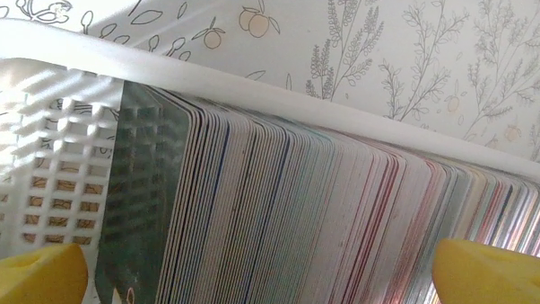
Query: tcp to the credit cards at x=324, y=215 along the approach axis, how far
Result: 1.7cm.
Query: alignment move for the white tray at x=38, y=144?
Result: Left by 7.7cm, then up by 1.4cm.
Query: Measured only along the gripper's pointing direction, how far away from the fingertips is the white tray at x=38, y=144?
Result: 3.9cm.
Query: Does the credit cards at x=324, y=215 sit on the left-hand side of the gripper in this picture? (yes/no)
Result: No.
